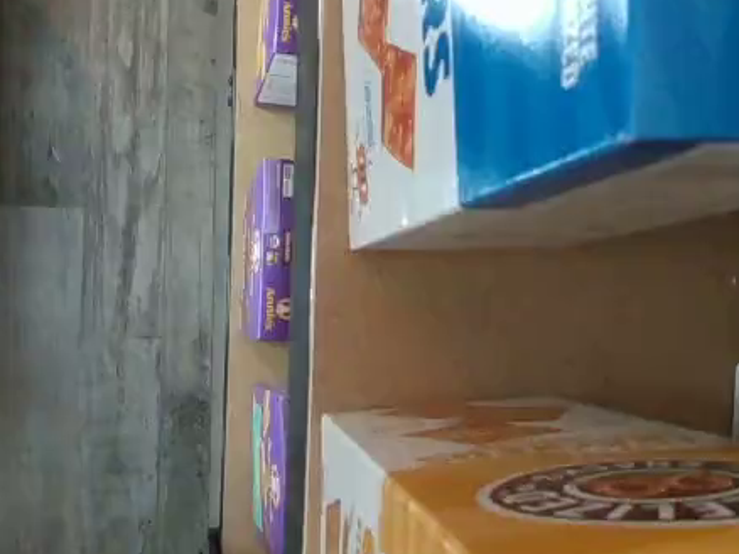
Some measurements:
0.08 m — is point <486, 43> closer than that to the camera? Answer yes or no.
no

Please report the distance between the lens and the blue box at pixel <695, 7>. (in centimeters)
Around 11.5 cm.

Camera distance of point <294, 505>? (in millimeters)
Roughly 363 mm.

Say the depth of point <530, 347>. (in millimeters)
The camera is 332 mm from point <530, 347>.

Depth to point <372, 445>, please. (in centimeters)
I'd estimate 23.1 cm.

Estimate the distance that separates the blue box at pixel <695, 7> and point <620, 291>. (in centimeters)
Best guess: 23.1 cm.

